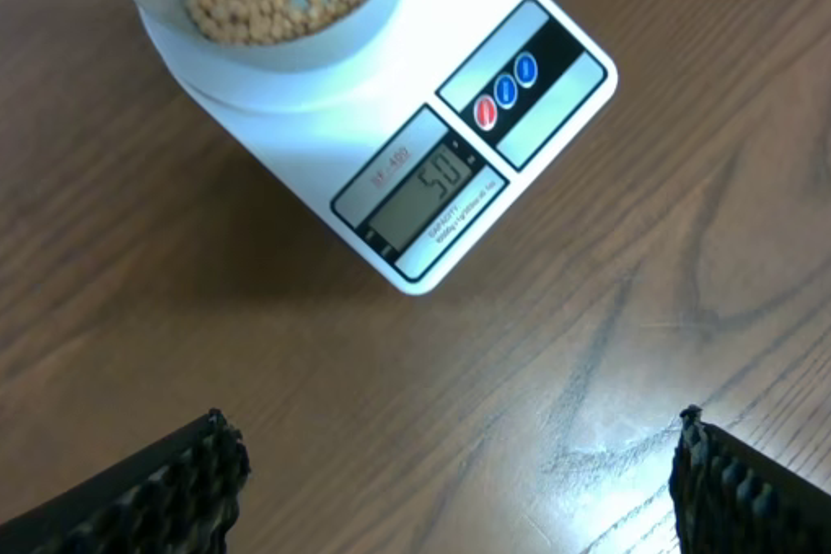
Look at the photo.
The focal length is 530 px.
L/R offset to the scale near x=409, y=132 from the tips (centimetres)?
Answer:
About 2.4 cm to the left.
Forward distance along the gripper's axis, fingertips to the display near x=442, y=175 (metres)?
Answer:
0.174 m forward.
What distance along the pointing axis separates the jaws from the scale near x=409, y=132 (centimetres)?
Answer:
18.1 cm along the approach axis.
